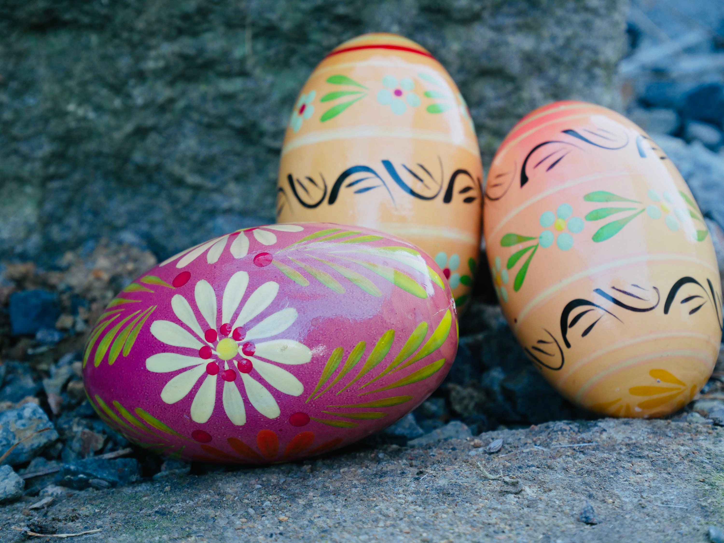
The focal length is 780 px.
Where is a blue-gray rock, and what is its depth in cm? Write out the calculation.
Pixel: (98, 473)
Edges: (56, 477), (140, 469)
Apparent size = sqrt((140 - 56)^2 + (477 - 469)^2) = 84 px
Real size: about 1.5 cm
Depth = focal length * real size / apparent size = 780 * 1.5 / 84 = 13.9 cm
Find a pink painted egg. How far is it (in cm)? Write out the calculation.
Pixel: (271, 345)
Edges: (86, 379), (454, 307)
Apparent size = sqrt((454 - 86)^2 + (379 - 307)^2) = 375 px
Real size: about 6.1 cm
Depth = focal length * real size / apparent size = 780 * 6.1 / 375 = 12.7 cm
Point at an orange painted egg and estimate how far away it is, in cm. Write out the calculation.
Pixel: (387, 153)
Edges: (322, 60), (472, 281)
Apparent size = sqrt((472 - 322)^2 + (281 - 60)^2) = 267 px
Real size: about 5.6 cm
Depth = focal length * real size / apparent size = 780 * 5.6 / 267 = 16.4 cm
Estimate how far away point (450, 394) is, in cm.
16.7
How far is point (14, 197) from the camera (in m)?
0.194
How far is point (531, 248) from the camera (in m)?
0.147
